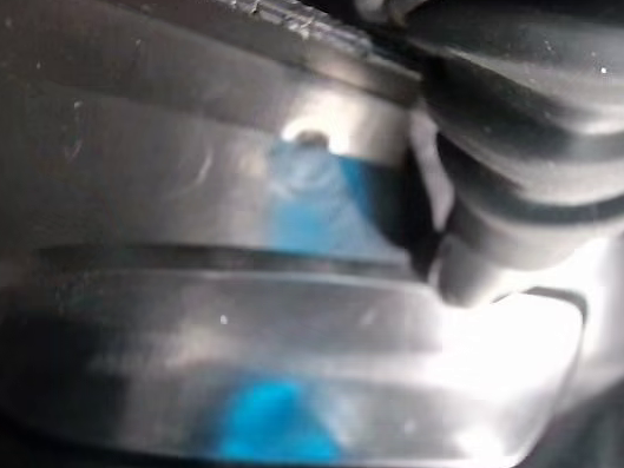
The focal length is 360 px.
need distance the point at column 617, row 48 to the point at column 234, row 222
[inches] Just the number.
3.2
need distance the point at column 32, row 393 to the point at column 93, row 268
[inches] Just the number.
1.4
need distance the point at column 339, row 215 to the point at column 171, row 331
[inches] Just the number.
2.1
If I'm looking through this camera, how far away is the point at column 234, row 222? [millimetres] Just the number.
95
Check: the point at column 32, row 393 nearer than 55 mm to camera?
no
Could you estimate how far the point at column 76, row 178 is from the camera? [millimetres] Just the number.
87
